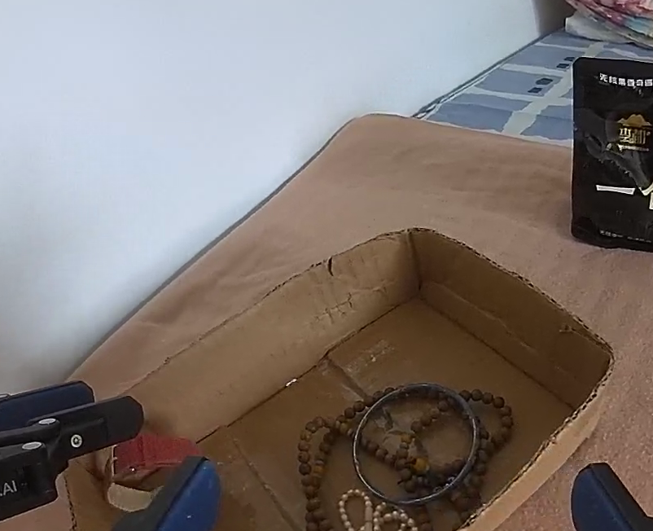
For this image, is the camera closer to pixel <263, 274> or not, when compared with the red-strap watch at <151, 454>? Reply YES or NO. NO
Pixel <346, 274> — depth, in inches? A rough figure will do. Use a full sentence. Relative to the camera, pixel <346, 274> sits at a depth of 13 inches.
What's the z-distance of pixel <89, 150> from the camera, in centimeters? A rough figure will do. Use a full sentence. The estimated depth of pixel <89, 150> from the camera is 38 centimeters.
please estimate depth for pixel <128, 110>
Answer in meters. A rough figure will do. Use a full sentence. Along the camera's viewing axis, pixel <128, 110> is 0.40 meters out.
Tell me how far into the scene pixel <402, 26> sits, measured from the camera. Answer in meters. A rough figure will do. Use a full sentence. In camera coordinates, pixel <402, 26> has a depth of 0.63 meters.
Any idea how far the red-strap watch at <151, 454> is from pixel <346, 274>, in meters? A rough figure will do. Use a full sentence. The vector from the red-strap watch at <151, 454> to pixel <346, 274> has a length of 0.16 meters.
